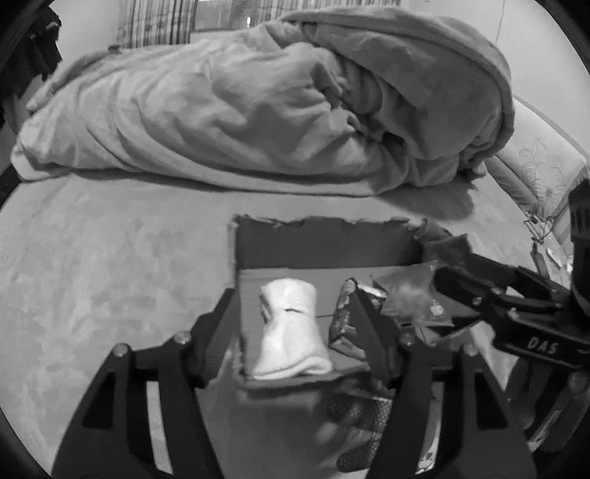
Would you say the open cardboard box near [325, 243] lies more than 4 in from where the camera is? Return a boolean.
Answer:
True
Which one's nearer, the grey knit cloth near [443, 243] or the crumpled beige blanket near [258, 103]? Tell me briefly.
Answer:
Pretty sure it's the grey knit cloth.
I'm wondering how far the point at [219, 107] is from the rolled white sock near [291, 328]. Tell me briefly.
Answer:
My estimate is 10.7 in.
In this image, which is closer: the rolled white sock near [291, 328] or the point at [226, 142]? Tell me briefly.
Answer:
The rolled white sock near [291, 328] sits closer.
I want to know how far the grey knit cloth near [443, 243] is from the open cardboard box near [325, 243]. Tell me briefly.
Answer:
roughly 5.1 in
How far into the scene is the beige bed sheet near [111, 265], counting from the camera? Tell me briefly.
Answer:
Estimated at 7.5 in.
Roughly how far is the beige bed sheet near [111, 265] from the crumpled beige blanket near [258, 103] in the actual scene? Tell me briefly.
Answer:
About 10.1 in, straight-line.
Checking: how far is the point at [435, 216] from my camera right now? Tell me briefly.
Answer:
Estimated at 14.7 in.
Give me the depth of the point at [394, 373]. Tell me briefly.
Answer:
It's about 2.5 in away.
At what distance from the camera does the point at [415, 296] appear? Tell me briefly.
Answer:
Depth: 6.8 in.
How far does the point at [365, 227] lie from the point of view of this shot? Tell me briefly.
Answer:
I'd estimate 8.2 in.
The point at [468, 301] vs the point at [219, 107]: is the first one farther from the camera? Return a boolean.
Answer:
False
